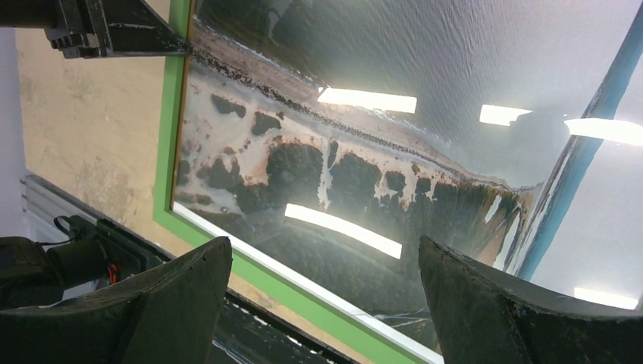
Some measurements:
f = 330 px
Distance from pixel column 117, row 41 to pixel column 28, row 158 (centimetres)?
They're about 49.7 centimetres apart.
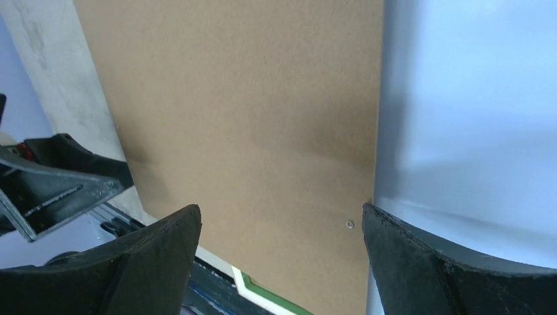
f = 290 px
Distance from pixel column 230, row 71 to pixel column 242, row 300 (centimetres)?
They're about 27.8 centimetres apart.
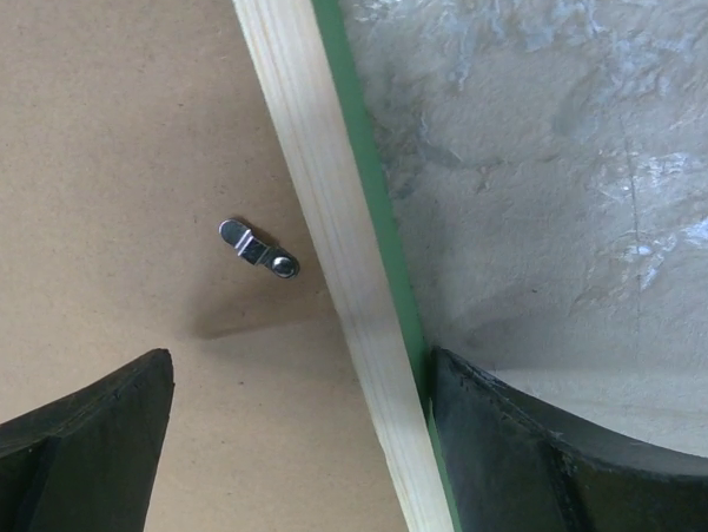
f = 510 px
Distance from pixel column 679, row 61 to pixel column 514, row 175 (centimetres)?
They're about 3.7 centimetres apart.
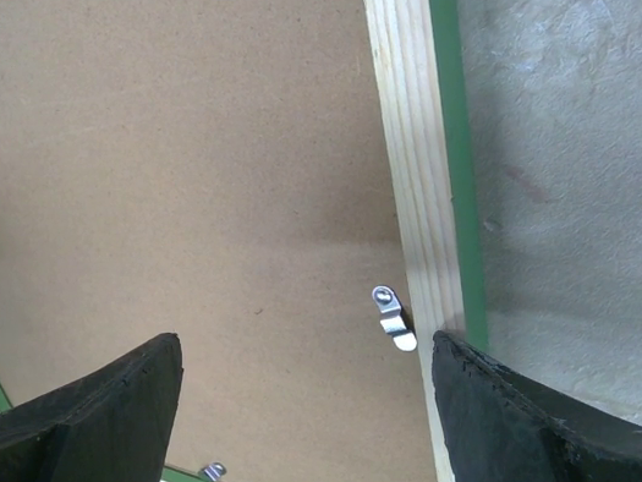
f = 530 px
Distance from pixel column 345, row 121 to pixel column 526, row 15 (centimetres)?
They're about 5.3 centimetres apart.
